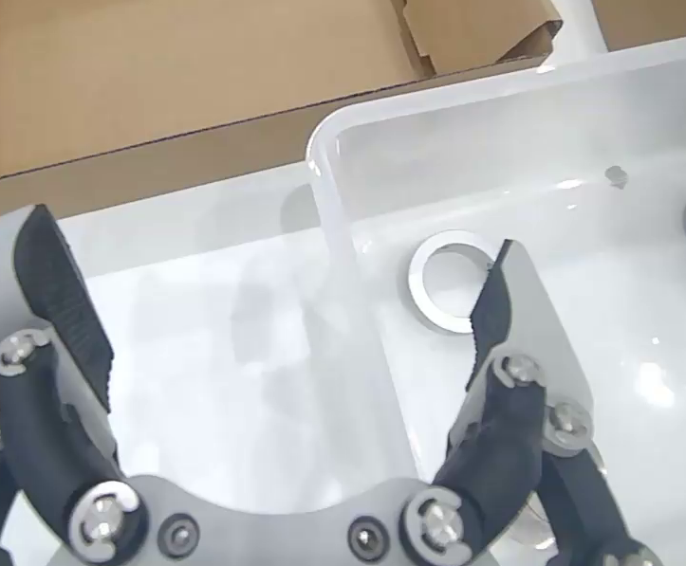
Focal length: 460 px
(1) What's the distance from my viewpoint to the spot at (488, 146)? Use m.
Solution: ~0.201 m
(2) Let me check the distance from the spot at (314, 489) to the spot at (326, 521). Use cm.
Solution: ~16.7 cm
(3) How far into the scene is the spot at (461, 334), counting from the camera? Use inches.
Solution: ~9.3 in
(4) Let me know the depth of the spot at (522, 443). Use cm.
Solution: ~8.2 cm
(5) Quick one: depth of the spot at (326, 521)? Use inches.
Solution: ~2.7 in
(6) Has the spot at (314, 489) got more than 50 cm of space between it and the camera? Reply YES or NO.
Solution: NO
